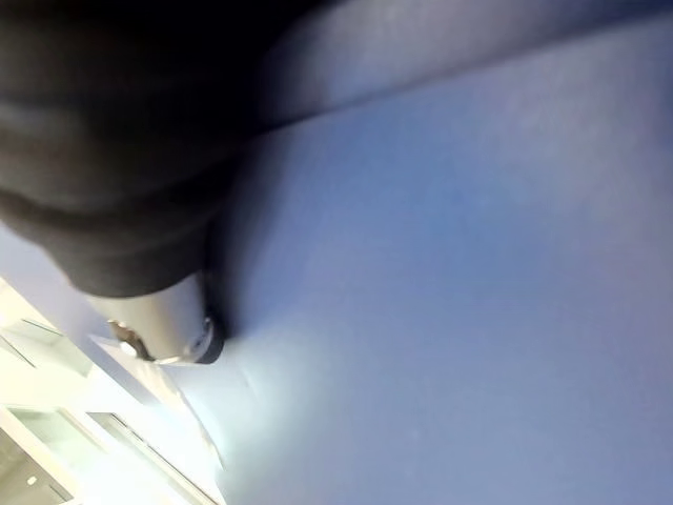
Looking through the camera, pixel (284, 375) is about 11.3 centimetres away.
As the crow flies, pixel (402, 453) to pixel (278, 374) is 4.9 centimetres.
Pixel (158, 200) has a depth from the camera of 6.1 centimetres.
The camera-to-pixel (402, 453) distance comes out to 10.0 centimetres.
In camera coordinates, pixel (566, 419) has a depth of 6.1 centimetres.
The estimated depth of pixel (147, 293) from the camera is 7.8 centimetres.
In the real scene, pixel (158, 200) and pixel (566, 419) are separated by 8.9 centimetres, point to point.
